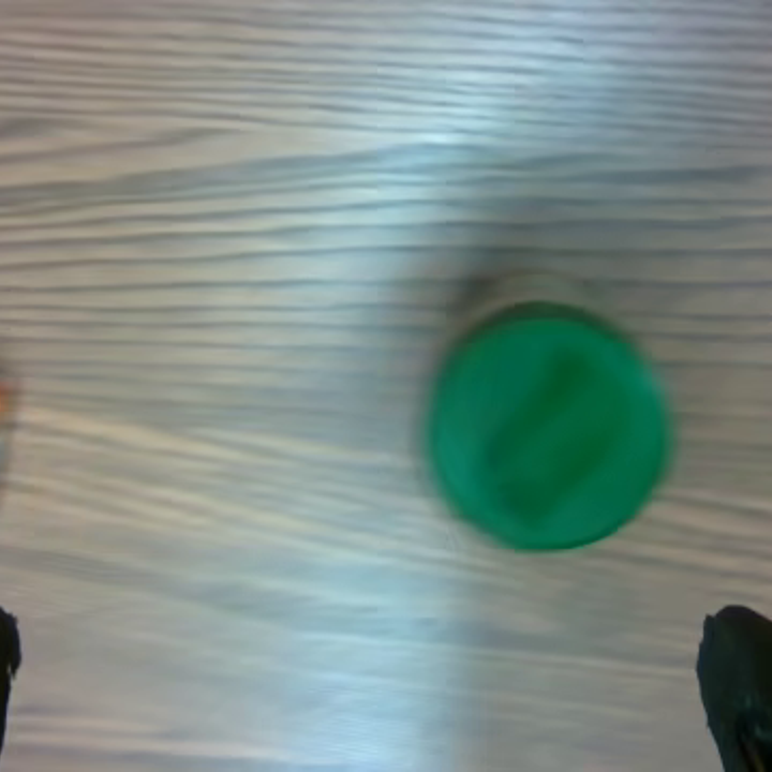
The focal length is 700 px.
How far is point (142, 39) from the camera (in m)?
0.25
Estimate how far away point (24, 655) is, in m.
0.34
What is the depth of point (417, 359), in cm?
26.7
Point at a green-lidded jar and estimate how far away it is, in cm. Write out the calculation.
Pixel: (545, 421)
Opposite edges: (451, 503), (627, 340)
Size in pixels = √((627 − 451)² + (503 − 340)²) = 240 px
Real size ≈ 6.3 cm
Depth = focal length × real size ÷ size in pixels = 700 × 6.3 ÷ 240 = 18.4 cm
